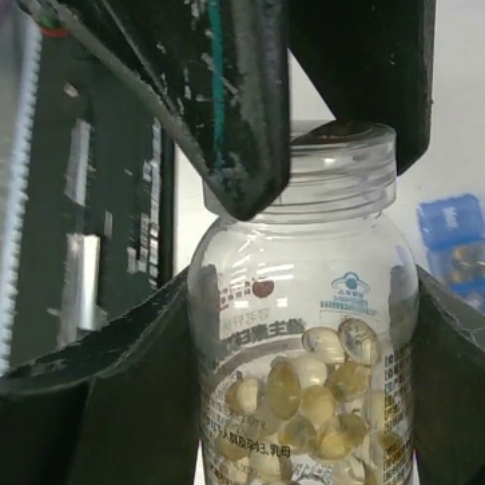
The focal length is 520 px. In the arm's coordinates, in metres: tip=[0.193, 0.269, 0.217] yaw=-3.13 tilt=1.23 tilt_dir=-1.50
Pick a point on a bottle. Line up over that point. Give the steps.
Bottle: pixel (303, 291)
Spot straight below the gripper: (307, 269)
Offset right in the picture ~ 0.009 m
Offset up in the picture ~ -0.016 m
Picture right, in the arm's axes = (cos(yaw), sin(yaw)) = (cos(-3.13), sin(-3.13)) = (-1.000, -0.012)
Picture up, in the arm's axes = (-sin(yaw), cos(yaw)) = (0.012, -1.000)
Move = offset right * picture right + offset up * picture up = 0.009 * (-1.000, -0.012) + (-0.016) * (0.012, -1.000) = (-0.009, 0.016) m
Target = tip + move = (0.193, 0.269) + (-0.009, 0.016) = (0.184, 0.285) m
Length of the move = sqrt((-0.009)**2 + 0.016**2) = 0.018 m
Lined up to begin with (within 0.02 m)? 0.018 < 0.02, so yes
